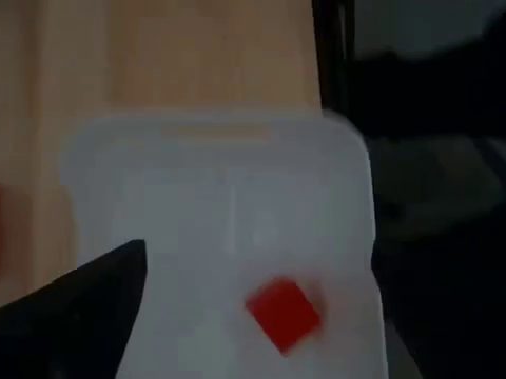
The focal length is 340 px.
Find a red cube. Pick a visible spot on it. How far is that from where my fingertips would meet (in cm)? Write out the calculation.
Where the fingertips would meet: at (262, 252), depth ≈ 11.0 cm
Red cube: at (284, 314), depth ≈ 22.0 cm
Forward = object depth - fingertip depth = 22.0 - 11.0 = 11.0 cm
Right of the fingertips ≈ 2.4 cm
Down from the fingertips ≈ 6.0 cm
Straight-line distance = sqrt(forward^2 + right^2 + down^2) = sqrt(11.0^2 + 2.4^2 + 6.0^2) = 12.8 cm
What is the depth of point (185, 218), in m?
0.228
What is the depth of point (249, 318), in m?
0.224
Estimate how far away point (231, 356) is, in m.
0.220
